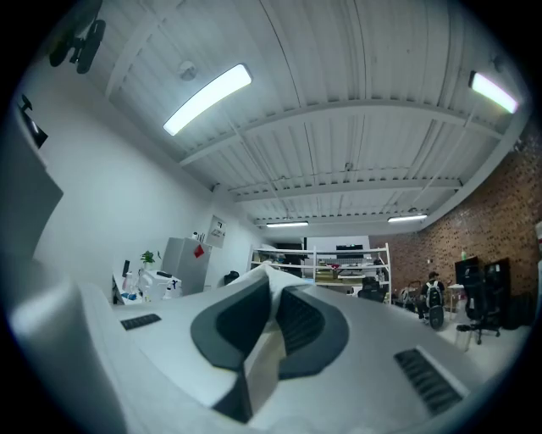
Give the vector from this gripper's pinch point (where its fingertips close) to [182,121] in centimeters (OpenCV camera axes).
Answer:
(-92.2, -101.8, 83.6)

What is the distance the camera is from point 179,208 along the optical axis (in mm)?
1876

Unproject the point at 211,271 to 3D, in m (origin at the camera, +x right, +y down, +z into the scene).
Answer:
(-1.201, 1.068, 2.181)

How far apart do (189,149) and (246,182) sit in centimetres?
123.9

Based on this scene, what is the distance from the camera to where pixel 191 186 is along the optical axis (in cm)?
210.3

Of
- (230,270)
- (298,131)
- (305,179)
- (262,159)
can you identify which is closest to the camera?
(298,131)

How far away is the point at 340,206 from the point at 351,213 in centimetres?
53.8

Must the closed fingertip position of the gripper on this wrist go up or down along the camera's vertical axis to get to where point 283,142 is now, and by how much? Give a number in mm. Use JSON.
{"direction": "up", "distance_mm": 1070}

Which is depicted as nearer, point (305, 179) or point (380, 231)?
point (305, 179)

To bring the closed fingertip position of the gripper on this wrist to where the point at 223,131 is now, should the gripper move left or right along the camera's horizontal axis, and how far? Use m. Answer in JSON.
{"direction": "left", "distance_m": 0.675}

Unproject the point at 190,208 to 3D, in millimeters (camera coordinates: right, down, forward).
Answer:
(-1523, -133, 2063)

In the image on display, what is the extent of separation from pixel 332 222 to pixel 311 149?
2377mm

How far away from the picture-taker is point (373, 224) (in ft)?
10.589

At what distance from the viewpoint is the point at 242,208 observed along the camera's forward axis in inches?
140.61

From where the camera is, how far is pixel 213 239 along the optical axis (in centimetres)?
233.3

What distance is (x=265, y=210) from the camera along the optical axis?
3.634 metres

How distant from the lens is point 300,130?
1393 mm

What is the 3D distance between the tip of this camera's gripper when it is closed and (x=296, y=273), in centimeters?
300.7

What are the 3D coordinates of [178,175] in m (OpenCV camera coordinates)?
(-1.657, -0.717, 1.838)

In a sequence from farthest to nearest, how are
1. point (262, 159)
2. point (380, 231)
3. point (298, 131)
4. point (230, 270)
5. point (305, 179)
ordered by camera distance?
1. point (380, 231)
2. point (230, 270)
3. point (305, 179)
4. point (262, 159)
5. point (298, 131)

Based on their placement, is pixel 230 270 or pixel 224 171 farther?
pixel 230 270

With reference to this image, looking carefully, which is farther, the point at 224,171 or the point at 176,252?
the point at 224,171

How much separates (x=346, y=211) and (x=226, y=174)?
3.057m

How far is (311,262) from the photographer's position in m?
4.564

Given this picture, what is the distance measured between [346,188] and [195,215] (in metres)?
2.850

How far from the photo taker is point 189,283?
1.426 metres

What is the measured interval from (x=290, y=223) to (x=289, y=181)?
1217mm
